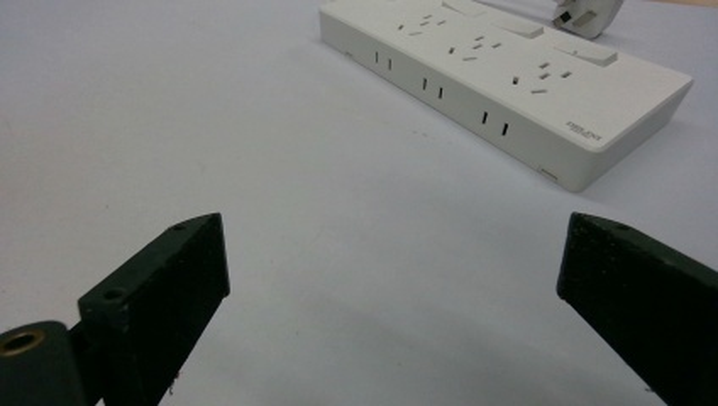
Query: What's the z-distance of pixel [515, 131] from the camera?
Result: 175 mm
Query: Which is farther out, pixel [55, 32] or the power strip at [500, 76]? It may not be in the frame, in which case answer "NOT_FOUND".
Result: pixel [55, 32]
